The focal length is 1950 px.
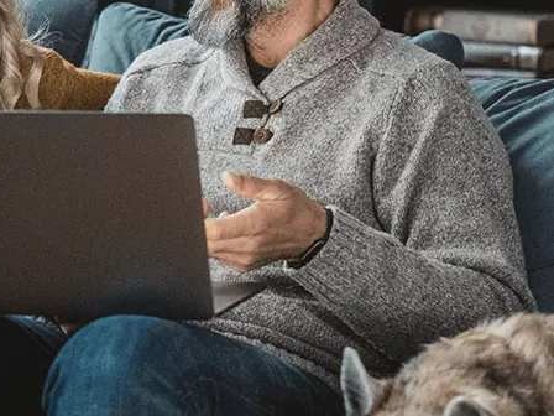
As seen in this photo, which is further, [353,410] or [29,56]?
[29,56]

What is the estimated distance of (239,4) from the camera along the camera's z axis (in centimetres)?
239

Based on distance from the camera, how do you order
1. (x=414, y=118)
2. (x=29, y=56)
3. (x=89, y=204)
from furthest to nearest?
(x=29, y=56) > (x=414, y=118) > (x=89, y=204)

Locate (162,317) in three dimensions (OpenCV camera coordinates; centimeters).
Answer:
(-12, 11, 204)

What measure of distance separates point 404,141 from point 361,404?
369 millimetres

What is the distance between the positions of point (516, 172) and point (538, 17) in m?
1.49

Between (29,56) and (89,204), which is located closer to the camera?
(89,204)

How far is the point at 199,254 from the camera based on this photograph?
6.45 feet

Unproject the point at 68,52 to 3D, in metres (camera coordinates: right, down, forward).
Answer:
(-0.33, -0.25, 3.13)

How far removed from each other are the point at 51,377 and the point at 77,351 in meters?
0.06

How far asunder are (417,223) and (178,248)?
371 mm

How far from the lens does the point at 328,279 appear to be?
2.11 m

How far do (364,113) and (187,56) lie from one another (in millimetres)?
334

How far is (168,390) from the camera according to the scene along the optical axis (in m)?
1.95

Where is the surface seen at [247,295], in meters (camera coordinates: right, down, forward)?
(-0.03, 0.10, 2.24)

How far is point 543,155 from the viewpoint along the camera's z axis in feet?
8.21

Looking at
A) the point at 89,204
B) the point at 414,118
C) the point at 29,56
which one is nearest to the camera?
the point at 89,204

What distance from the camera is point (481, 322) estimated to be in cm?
217

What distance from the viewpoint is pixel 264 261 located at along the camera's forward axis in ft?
6.85

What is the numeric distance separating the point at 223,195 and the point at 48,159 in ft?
1.50

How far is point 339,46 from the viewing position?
2367 millimetres

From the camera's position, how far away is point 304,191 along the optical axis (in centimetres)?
223

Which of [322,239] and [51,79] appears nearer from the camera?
[322,239]
